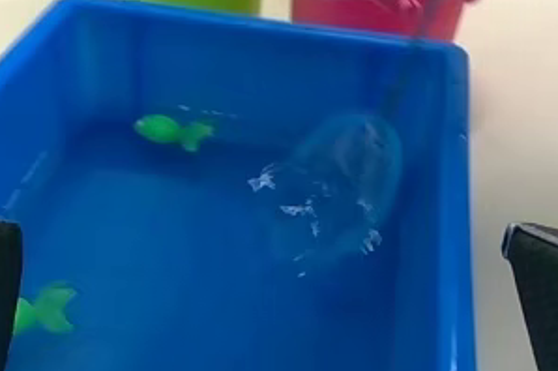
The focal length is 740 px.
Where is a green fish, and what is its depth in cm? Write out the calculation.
Pixel: (156, 128)
Opposite edges: (133, 125), (203, 138)
Size in pixels = √((203 - 133)² + (138 - 125)²) = 71 px
Physical size ≈ 3.7 cm
Distance from the camera = focal length × physical size / size in pixels = 740 × 3.7 / 71 = 38.6 cm
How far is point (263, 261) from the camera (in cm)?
31.5
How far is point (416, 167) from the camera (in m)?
0.317
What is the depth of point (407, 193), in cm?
32.5
